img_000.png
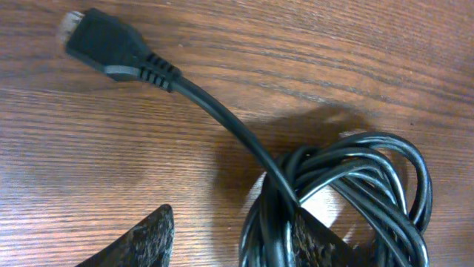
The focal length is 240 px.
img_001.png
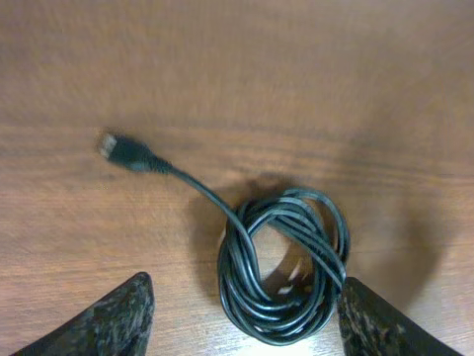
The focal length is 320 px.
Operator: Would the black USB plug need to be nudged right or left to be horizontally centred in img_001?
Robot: Right
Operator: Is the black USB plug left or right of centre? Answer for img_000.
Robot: Left
